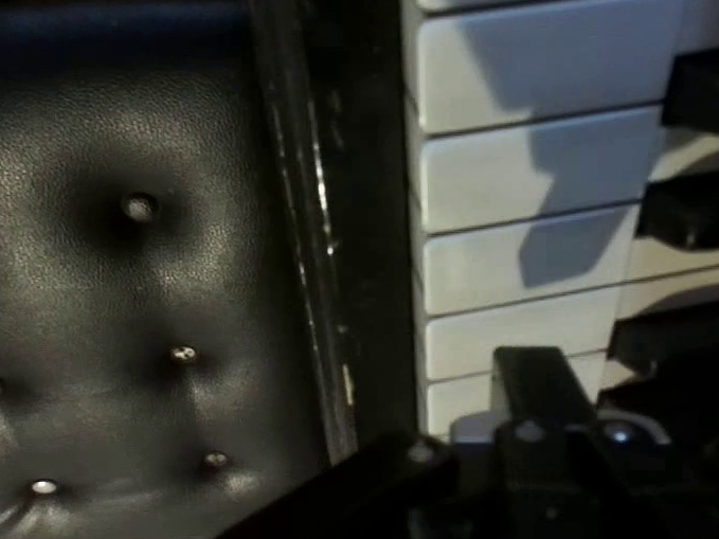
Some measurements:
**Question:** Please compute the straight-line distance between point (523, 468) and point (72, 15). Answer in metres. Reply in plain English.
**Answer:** Straight line: 0.386 m.

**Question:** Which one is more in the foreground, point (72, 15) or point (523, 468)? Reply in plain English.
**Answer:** It looks like point (523, 468) is nearer.

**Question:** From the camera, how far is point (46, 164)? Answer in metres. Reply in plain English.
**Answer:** Somewhere near 0.456 m.

